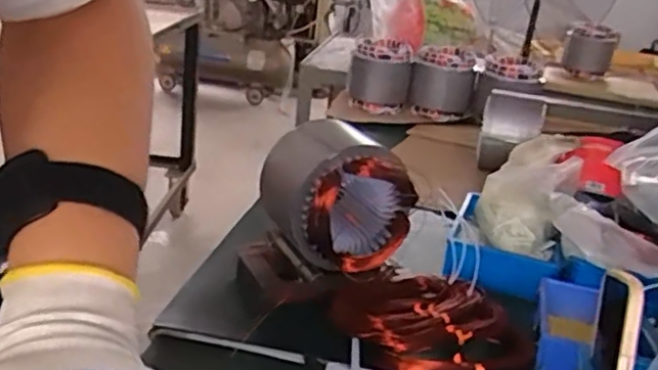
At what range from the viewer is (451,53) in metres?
1.666

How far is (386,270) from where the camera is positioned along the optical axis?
82.3 centimetres

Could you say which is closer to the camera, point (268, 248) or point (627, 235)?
point (627, 235)

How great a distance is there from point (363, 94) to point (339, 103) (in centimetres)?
12.3

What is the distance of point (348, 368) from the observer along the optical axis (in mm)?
691

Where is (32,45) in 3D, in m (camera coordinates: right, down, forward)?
(-0.151, -0.071, 0.347)

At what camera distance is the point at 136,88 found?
36.1cm

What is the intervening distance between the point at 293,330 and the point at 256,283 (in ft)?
0.283

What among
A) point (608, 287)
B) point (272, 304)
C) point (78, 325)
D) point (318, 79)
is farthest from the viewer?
point (318, 79)

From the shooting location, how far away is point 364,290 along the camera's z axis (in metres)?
0.774

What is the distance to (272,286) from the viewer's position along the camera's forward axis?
798mm

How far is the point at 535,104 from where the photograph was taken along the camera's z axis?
4.154 feet

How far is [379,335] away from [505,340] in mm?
166

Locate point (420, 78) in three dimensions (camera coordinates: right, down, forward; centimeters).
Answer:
(23.1, -26.9, 169.3)

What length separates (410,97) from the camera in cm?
169.1

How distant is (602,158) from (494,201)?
0.172 m

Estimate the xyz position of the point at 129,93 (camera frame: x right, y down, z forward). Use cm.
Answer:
(-10.4, -4.8, 35.6)

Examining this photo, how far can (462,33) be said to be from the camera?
201.5 cm

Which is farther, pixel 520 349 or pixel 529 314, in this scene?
pixel 529 314

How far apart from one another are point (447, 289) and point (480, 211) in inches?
7.54

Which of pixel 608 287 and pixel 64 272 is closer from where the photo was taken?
pixel 64 272

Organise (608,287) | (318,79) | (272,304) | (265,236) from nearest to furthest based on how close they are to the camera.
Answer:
(608,287), (272,304), (265,236), (318,79)

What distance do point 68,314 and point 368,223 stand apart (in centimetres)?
56.6
